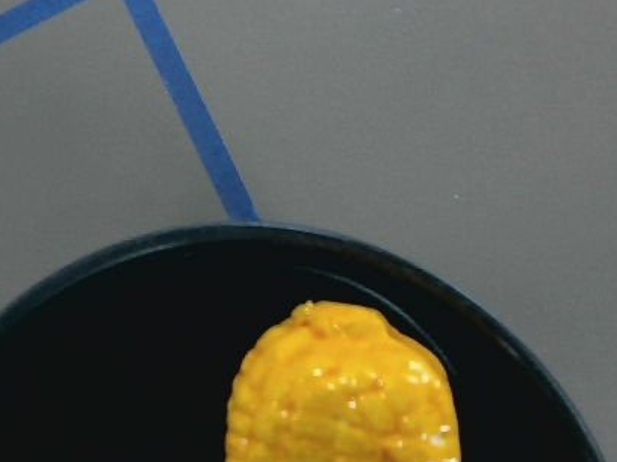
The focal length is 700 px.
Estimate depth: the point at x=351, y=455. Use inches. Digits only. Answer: 6.1
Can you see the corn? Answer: Yes.
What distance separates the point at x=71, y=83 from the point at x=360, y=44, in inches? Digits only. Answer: 4.2
